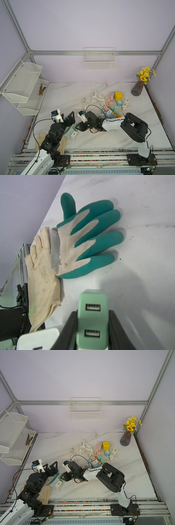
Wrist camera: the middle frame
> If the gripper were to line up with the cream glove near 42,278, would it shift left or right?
left
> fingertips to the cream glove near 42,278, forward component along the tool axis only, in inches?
5.4
